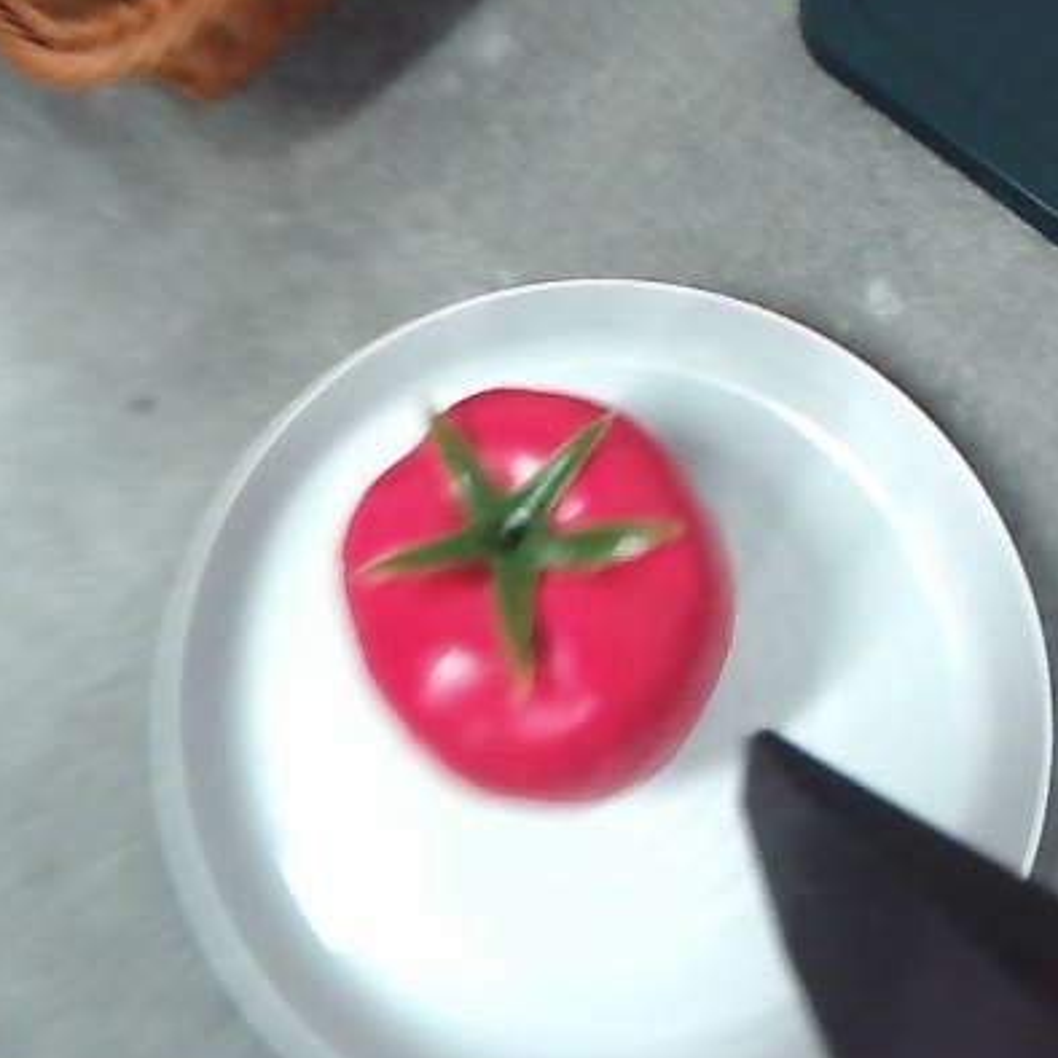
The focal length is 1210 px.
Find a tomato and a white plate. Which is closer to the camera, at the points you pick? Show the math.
Tomato: pixel (538, 592), depth ~ 22.4 cm
White plate: pixel (468, 957), depth ~ 26.3 cm
Comparison: 22.4 < 26.3
Closer: tomato
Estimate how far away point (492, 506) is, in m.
0.230
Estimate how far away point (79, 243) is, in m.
0.358
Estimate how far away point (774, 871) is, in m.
0.113
